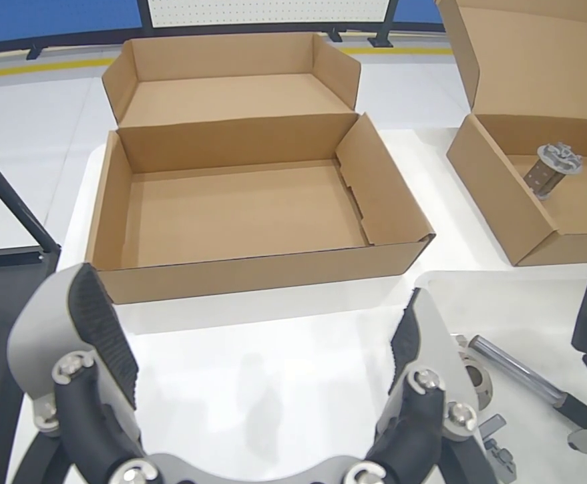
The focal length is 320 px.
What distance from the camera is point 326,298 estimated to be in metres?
0.340

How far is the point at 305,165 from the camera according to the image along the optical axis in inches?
18.28

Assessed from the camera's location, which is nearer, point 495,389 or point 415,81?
point 495,389

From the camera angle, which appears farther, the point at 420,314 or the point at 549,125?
the point at 549,125

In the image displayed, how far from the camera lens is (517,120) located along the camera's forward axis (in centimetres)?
49.3

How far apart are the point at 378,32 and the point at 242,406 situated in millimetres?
2254

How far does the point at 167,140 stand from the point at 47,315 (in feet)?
1.157

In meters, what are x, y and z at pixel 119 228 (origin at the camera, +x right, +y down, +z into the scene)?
(-0.190, -0.017, 0.326)

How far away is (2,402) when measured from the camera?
0.305 metres

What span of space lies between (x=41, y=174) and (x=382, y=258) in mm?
1263

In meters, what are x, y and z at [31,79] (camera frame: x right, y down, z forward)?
(-1.265, -0.817, 1.385)

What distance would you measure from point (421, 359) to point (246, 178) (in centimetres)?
37.6

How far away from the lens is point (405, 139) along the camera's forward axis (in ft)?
1.763

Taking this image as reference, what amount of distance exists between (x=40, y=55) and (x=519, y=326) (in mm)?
2134

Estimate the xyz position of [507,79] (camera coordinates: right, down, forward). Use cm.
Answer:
(29.5, -22.5, 50.6)

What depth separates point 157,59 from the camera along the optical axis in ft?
1.600

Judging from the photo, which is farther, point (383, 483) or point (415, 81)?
point (415, 81)

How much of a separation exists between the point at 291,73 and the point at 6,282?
577 mm

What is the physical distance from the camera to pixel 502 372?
32.6 cm

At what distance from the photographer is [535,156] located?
21.42 inches

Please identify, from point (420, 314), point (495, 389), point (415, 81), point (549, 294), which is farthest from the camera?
point (415, 81)

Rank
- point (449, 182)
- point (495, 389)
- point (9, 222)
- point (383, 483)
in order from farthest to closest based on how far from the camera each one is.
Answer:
1. point (9, 222)
2. point (449, 182)
3. point (495, 389)
4. point (383, 483)

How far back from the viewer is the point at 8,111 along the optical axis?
4.015 feet
